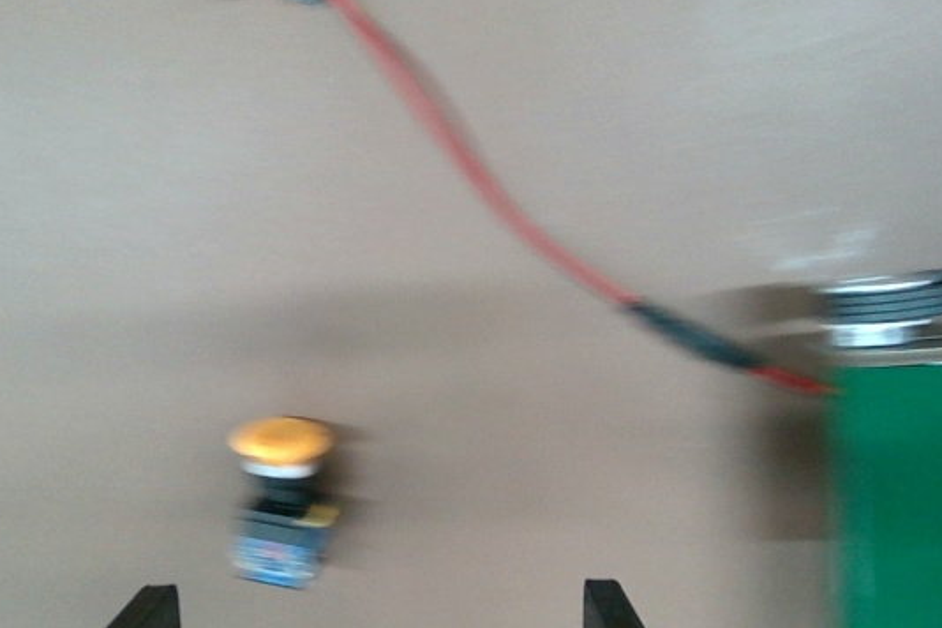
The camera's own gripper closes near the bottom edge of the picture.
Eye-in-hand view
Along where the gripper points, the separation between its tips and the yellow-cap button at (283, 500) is 15.7 cm.
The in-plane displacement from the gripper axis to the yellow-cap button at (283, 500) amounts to 5.9 cm to the left and 2.8 cm down.
